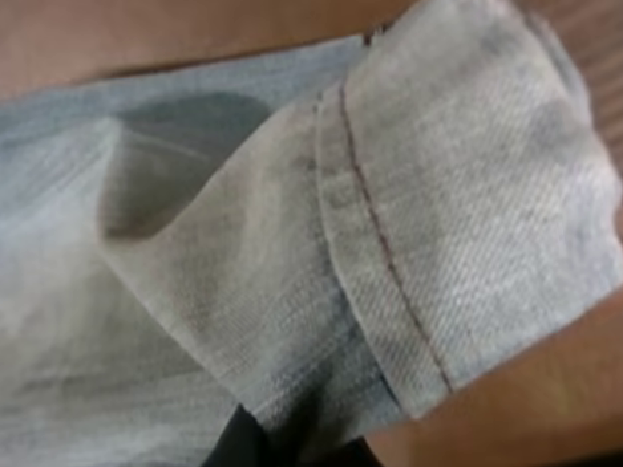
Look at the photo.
the surface at column 79, row 53 vs the surface at column 567, row 24, which is further away The farther one is the surface at column 79, row 53.
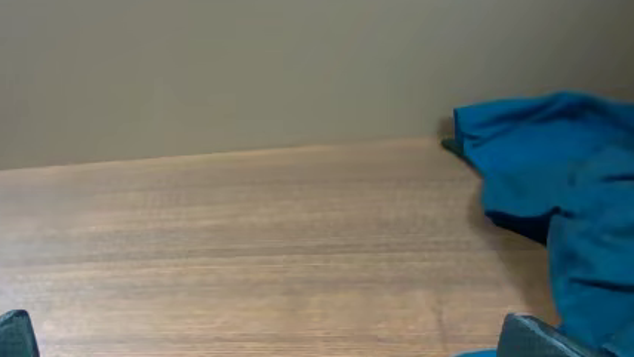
the surface at column 354, row 5 vs the surface at column 374, row 242, which is further away The farther one is the surface at column 354, row 5.
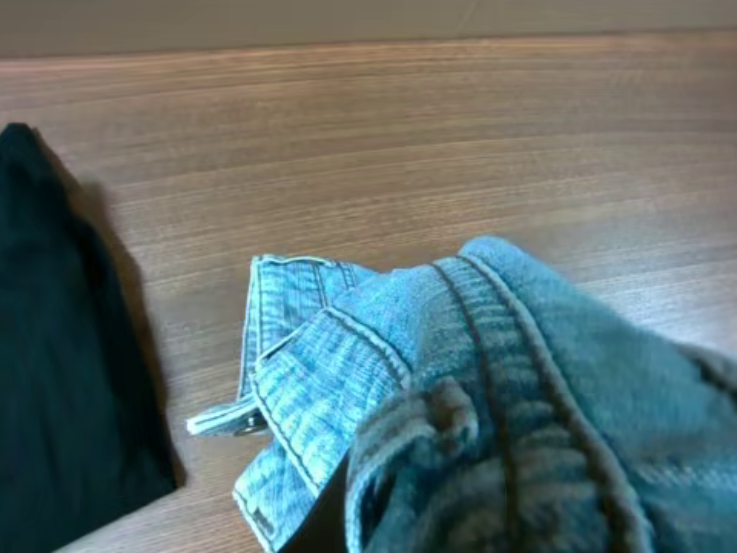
the surface at column 575, row 243 vs the surface at column 115, row 261, which is further away The farther one is the surface at column 575, row 243.
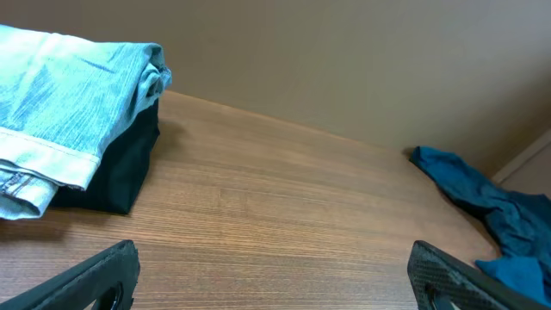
the surface at column 228, row 180 vs the surface at column 266, row 71, which is further away The farther one is the surface at column 266, row 71.
